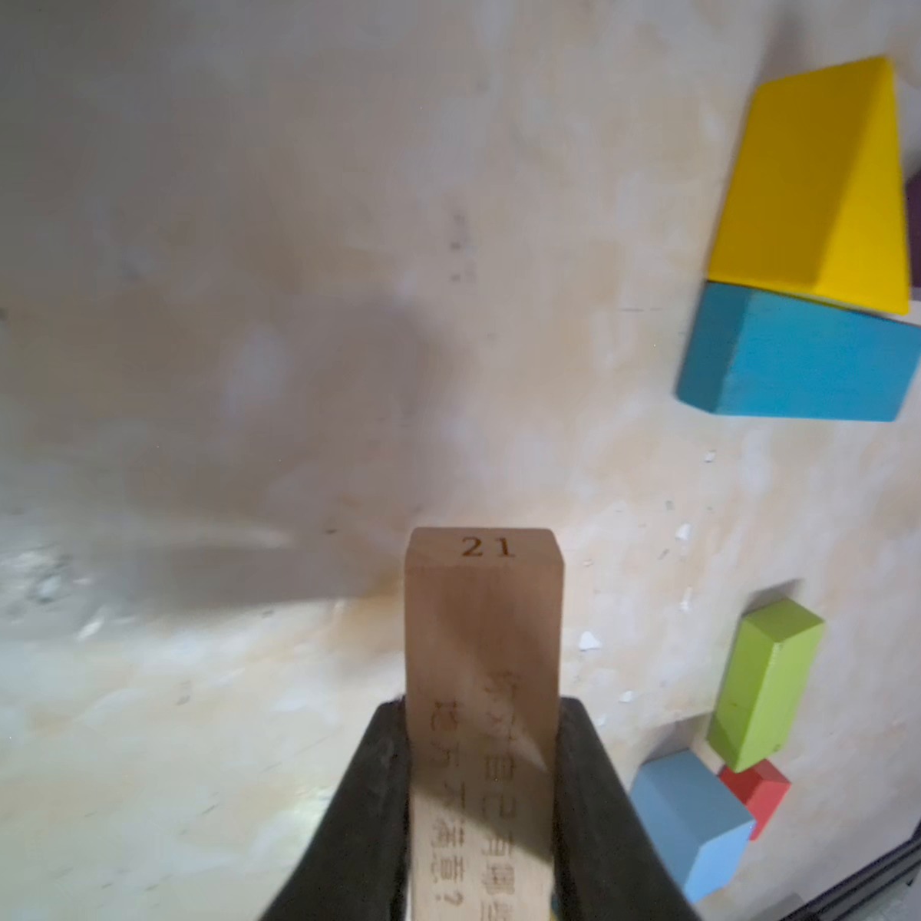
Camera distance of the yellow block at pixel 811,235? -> 108 mm
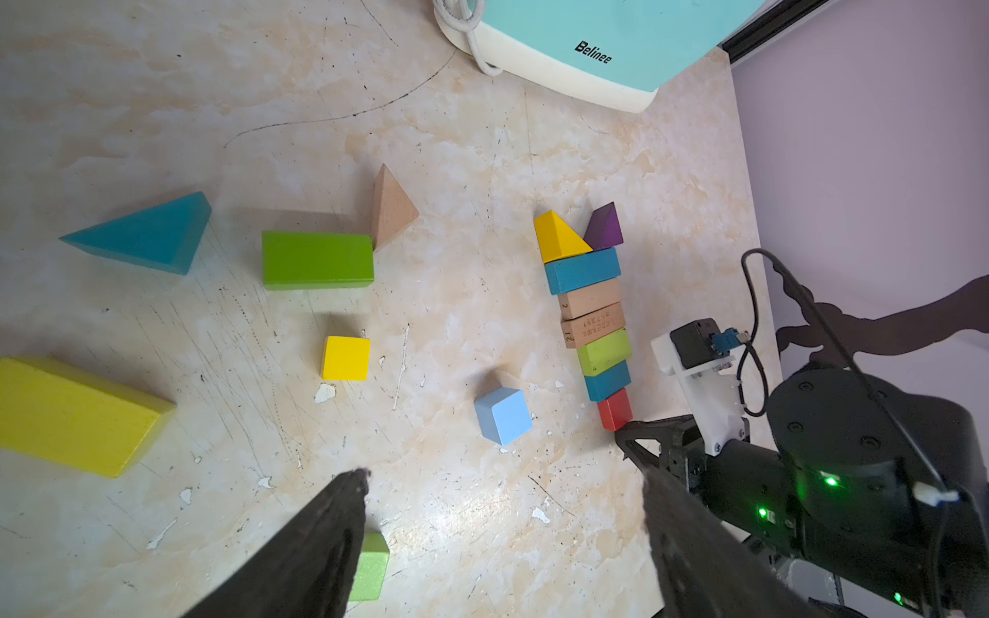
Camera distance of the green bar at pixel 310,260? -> 206 mm
